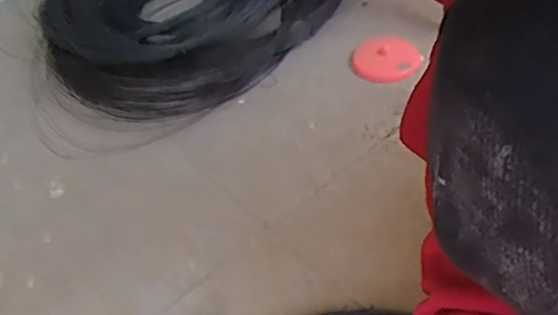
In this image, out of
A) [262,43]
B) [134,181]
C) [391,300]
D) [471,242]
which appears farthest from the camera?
[262,43]

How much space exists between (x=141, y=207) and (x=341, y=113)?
221mm

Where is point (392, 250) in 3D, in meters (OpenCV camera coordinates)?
(0.096, 0.079, 0.505)

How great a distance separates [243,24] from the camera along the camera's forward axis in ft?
2.199

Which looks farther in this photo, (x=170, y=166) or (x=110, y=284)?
(x=170, y=166)

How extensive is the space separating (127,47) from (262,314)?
349 mm

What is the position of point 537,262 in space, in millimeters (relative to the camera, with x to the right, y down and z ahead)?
(57, 23, 127)

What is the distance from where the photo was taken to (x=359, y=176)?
573 millimetres

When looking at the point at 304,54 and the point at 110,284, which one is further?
the point at 304,54

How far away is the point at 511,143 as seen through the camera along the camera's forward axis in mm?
119

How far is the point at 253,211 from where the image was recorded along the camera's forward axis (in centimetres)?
55.7

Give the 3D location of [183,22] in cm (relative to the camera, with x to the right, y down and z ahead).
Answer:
(-10.9, -15.5, 70.0)

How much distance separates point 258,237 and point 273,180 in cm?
6.4

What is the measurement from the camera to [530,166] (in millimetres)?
116

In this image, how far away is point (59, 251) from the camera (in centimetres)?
55.1

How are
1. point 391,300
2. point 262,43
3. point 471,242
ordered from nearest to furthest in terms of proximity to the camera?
point 471,242 → point 391,300 → point 262,43

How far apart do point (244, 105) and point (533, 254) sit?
539mm

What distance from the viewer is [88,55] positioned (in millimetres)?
683

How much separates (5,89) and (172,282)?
35.3 centimetres

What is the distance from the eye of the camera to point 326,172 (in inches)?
22.82

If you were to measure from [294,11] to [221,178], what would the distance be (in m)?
0.228

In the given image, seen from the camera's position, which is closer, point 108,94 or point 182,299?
point 182,299

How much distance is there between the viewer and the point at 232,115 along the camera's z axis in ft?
2.098
